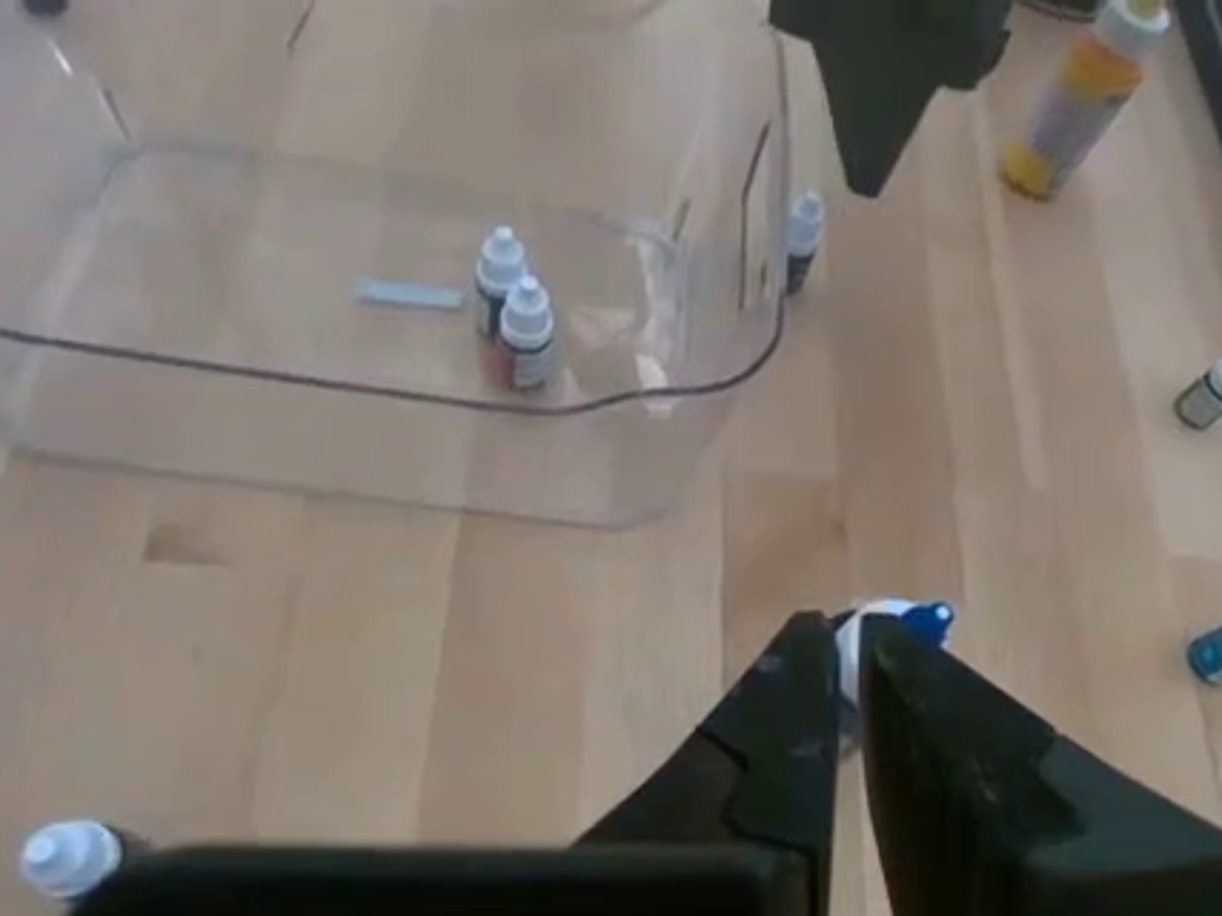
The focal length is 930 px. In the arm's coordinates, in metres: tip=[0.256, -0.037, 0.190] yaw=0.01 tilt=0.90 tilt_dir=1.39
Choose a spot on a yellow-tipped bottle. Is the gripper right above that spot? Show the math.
Yellow-tipped bottle: at (1083, 104)
Where the gripper would land: (616, 895)
Offset right in the picture ≈ 0.177 m
Offset up in the picture ≈ 0.331 m
Picture right, in the arm's axes = (cos(yaw), sin(yaw)) = (cos(0.01), sin(0.01)) = (1.000, 0.010)
Picture up, in the arm's axes = (-sin(yaw), cos(yaw)) = (-0.010, 1.000)
Move = offset right × picture right + offset up × picture up = 0.177 × (1.000, 0.010) + 0.331 × (-0.010, 1.000) = (0.174, 0.333) m
Target = tip + move = (0.256, -0.037) + (0.174, 0.333) = (0.430, 0.296) m
Distance to move = √(0.174² + 0.333²) = 0.376 m
Lined up (within 0.02 m)? 0.376 ≥ 0.02, so no
